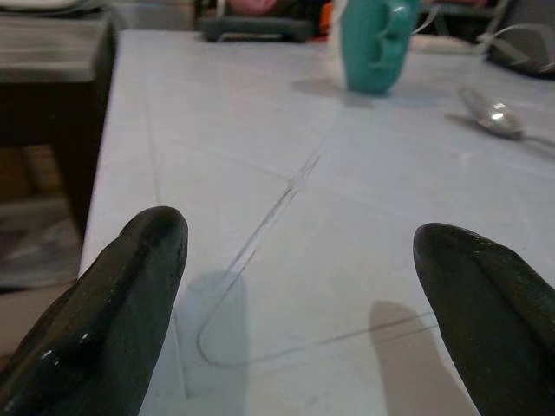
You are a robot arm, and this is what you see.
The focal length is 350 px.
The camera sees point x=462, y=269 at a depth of 0.08 m.
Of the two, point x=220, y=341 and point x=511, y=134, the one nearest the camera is point x=220, y=341.
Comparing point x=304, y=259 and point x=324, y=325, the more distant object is point x=304, y=259.
